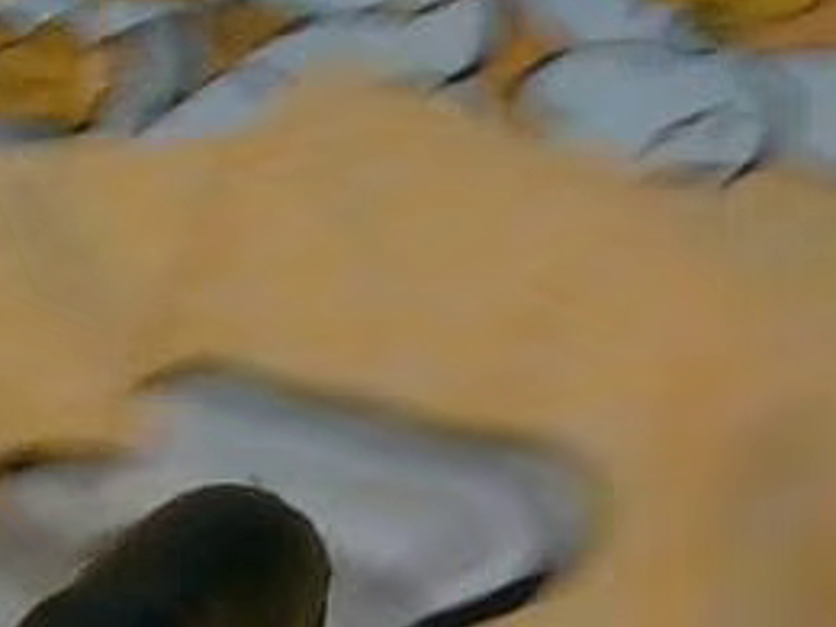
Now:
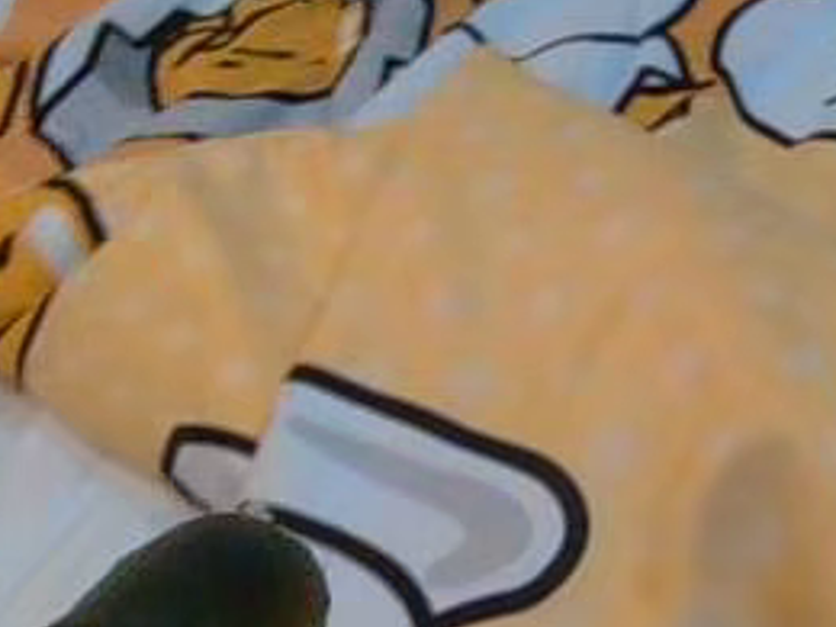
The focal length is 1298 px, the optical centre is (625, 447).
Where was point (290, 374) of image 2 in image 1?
[145, 383]
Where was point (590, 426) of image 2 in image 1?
[562, 404]
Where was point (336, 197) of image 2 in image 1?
[157, 205]
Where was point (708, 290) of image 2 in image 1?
[673, 260]
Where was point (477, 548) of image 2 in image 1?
[444, 548]
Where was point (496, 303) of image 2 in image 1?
[414, 288]
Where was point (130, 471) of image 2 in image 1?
out of view
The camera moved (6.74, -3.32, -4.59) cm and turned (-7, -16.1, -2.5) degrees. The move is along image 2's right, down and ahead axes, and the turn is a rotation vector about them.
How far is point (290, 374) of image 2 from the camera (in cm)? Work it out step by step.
In image 1: (145, 383)
Lens distortion: small
With the camera's turn undone = (145, 383) rotated by (7, 16.1, 2.5) degrees = (533, 218)
Disparity in x = 533 − 290 = 243 px
Pixels from centre = 533 − 625 = -92 px
Depth = (focal length × move right − pixels from centre × move ahead) ÷ disparity = (1298 × 6.74 − (-92) × (-4.59)) ÷ 243 = (8748.52 − 422.28) ÷ 243 = 8326.24 ÷ 243 = 34.3 cm
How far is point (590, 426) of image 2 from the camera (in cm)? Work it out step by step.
In image 1: (562, 404)
Lens distortion: small
With the camera's turn undone = (562, 404) rotated by (7, 16.1, 2.5) degrees = (940, 245)
Disparity in x = 940 − 590 = 350 px
Pixels from centre = 940 − 625 = 315 px
Depth = (focal length × move right − pixels from centre × move ahead) ÷ disparity = (1298 × 6.74 − 315 × (-4.59)) ÷ 350 = (8748.52 − (-1445.85)) ÷ 350 = 10194.37 ÷ 350 = 29.1 cm
